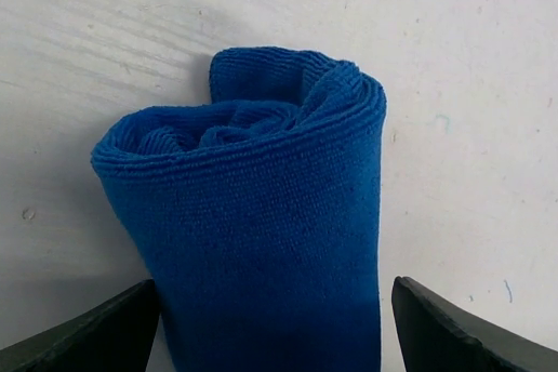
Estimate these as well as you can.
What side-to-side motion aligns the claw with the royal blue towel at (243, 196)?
left: 5 millimeters

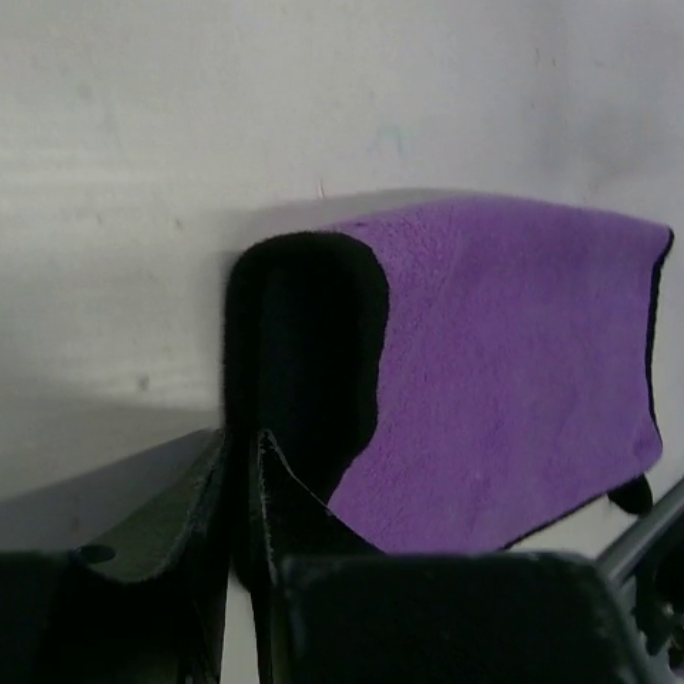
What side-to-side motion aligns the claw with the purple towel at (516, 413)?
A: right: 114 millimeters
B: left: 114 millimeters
A

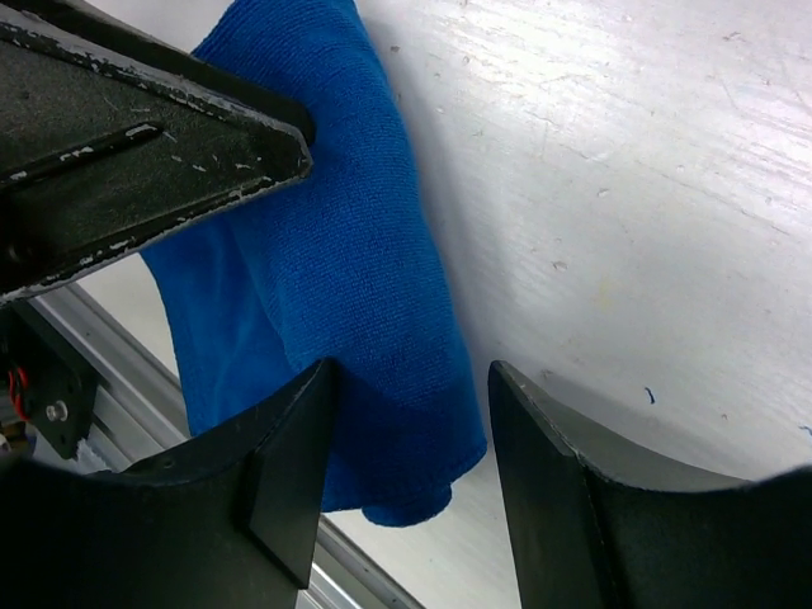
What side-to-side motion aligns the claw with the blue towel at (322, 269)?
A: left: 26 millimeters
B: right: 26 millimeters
A

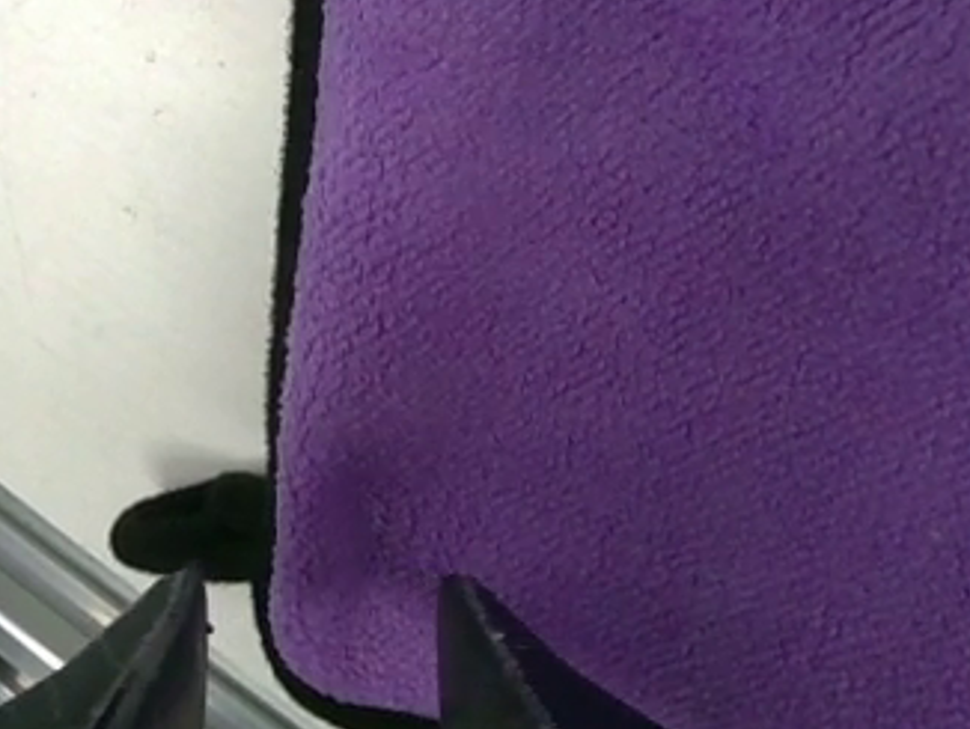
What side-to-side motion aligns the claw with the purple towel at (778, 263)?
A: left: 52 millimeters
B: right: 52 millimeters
B

